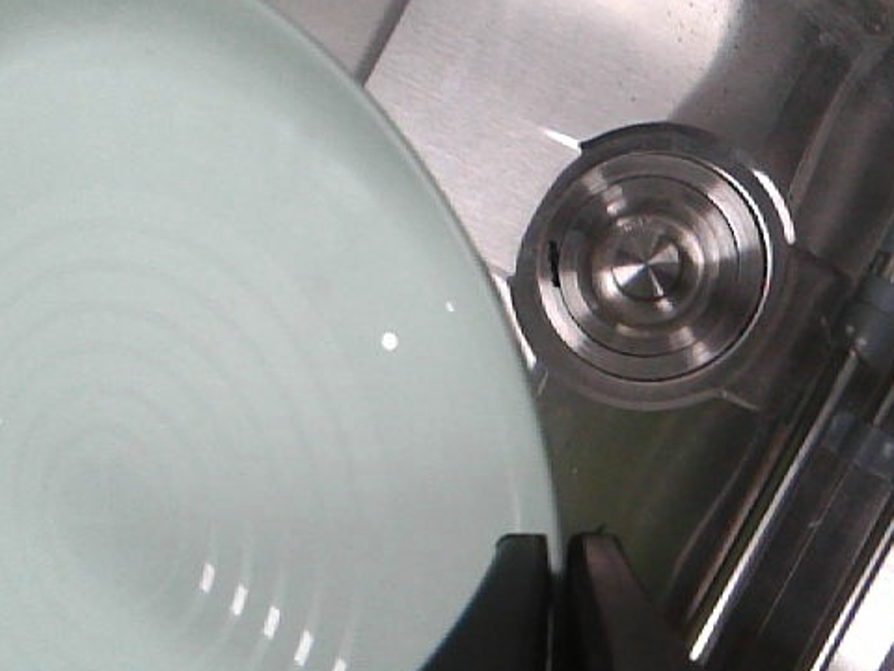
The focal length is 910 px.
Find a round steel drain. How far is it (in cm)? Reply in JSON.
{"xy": [643, 278], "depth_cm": 42.3}
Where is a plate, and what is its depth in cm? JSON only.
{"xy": [254, 442], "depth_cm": 16.0}
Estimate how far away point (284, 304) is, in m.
0.16
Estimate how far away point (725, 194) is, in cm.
41.9
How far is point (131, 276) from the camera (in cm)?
16.3
